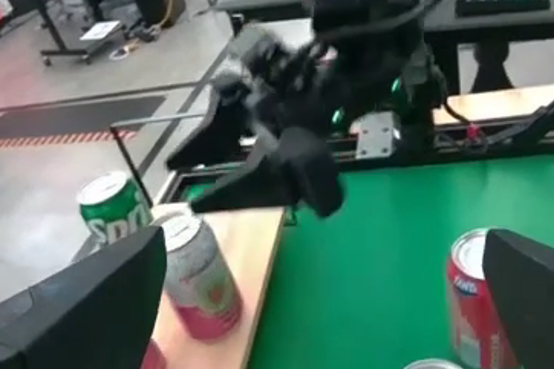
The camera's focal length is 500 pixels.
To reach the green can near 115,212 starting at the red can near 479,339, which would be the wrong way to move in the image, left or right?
Right.

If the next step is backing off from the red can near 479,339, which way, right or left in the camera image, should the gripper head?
Left.

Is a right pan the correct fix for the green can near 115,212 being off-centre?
No.

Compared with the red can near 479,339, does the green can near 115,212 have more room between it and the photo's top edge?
No.

